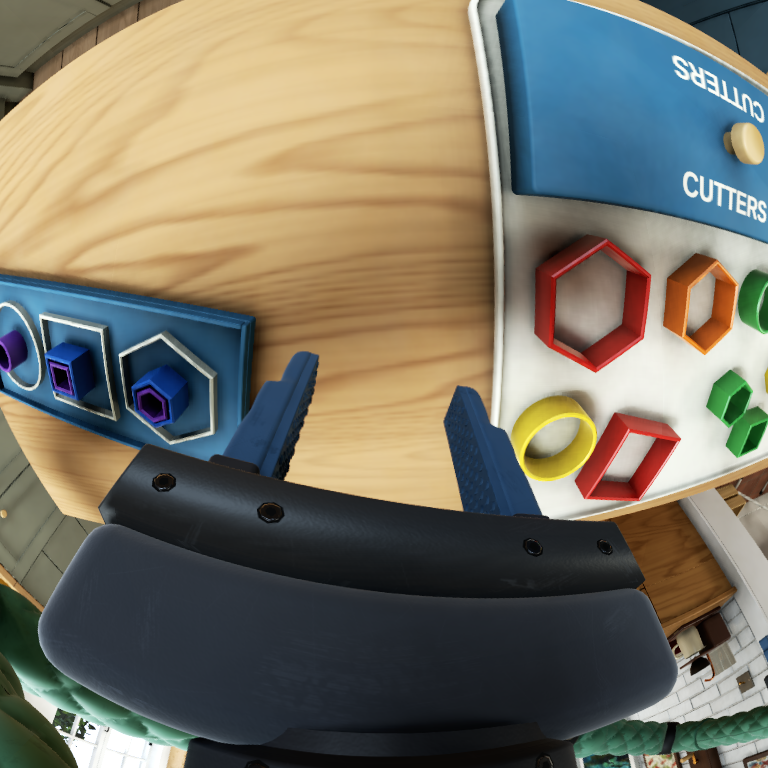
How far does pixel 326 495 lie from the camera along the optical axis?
63mm

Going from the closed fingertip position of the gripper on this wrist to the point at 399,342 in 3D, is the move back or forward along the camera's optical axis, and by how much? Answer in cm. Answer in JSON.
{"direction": "forward", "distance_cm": 7.9}

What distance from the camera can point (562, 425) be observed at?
257mm

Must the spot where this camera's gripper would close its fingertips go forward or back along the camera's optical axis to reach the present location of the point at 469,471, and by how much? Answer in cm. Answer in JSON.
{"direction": "back", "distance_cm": 3.8}

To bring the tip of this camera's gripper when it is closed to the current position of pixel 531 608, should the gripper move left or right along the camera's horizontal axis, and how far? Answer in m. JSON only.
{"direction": "right", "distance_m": 0.025}

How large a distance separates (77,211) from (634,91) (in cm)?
38.1

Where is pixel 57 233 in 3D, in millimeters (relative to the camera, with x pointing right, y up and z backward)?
(-266, 122, -183)

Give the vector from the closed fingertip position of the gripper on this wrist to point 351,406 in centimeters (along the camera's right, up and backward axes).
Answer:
(-2.4, -1.4, -10.3)

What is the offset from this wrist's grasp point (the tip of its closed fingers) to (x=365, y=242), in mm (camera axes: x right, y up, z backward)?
(-11, 87, -49)

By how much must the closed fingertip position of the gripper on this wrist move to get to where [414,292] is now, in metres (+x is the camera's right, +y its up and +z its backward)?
(0.019, 0.059, -0.063)

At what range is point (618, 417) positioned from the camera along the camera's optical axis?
24.3 centimetres

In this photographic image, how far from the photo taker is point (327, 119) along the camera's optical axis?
0.165 metres

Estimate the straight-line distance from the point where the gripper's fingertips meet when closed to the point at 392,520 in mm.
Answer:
94

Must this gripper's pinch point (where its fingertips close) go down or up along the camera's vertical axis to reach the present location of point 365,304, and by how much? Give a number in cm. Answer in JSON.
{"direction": "up", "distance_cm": 5.2}

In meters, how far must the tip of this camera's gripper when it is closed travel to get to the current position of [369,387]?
0.096

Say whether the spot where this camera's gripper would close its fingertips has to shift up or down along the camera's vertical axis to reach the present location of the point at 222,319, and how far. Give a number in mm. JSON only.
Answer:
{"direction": "up", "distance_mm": 43}

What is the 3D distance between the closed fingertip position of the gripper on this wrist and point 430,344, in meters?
0.090

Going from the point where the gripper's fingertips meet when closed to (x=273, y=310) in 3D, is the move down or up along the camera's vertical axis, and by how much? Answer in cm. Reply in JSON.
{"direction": "up", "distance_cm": 5.0}

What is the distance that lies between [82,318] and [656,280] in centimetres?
43.8

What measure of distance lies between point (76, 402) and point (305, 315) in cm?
23.9
